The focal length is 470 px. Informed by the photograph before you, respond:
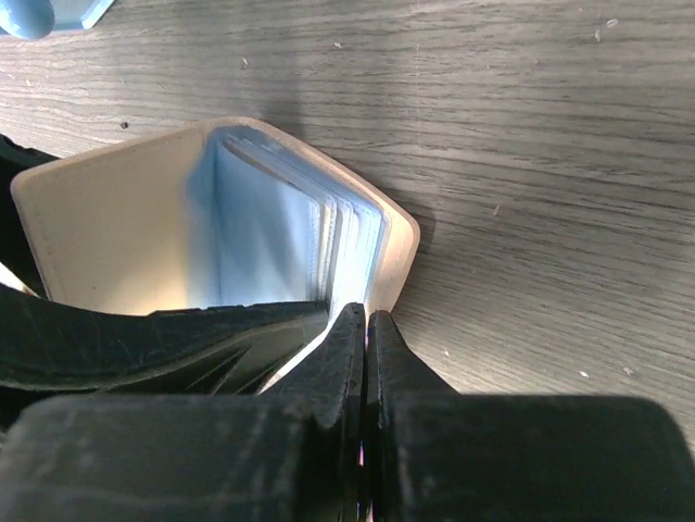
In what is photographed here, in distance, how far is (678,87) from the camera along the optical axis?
0.086 m

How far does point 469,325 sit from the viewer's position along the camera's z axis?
146 millimetres

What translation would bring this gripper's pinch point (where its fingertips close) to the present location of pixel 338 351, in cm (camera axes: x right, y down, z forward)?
(-0.8, 0.2, -4.8)

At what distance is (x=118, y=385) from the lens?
100mm

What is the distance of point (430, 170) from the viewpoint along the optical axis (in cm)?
13.3

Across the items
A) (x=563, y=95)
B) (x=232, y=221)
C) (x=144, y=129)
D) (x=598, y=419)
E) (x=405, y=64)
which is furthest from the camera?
(x=144, y=129)

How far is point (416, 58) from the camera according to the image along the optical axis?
0.122 metres

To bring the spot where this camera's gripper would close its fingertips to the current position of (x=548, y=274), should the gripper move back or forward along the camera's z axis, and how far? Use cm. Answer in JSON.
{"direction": "back", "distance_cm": 2.9}

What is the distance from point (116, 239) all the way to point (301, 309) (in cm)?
6.4

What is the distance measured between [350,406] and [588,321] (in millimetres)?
79

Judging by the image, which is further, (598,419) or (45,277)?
(45,277)

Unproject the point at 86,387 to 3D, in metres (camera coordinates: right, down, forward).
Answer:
(-0.049, 0.024, 0.092)

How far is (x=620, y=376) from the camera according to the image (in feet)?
0.388

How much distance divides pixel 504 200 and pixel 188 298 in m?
0.125

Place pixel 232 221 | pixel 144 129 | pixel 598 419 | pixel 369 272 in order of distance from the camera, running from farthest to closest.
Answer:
pixel 144 129
pixel 232 221
pixel 369 272
pixel 598 419

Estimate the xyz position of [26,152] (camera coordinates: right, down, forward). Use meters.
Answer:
(-0.097, -0.033, 0.147)

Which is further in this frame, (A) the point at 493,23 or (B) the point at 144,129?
(B) the point at 144,129

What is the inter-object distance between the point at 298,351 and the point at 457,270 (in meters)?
0.064

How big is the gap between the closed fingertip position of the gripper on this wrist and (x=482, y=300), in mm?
36

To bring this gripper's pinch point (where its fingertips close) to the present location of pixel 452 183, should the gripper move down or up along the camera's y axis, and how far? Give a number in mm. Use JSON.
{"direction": "up", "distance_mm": 39}

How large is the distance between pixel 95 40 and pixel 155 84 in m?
0.051

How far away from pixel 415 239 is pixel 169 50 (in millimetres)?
131

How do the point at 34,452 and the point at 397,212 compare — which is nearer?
the point at 34,452

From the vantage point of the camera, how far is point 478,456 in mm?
31

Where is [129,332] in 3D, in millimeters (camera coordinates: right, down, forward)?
(-49, 16, 108)

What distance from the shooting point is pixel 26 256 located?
0.151m

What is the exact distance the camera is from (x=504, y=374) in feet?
0.474
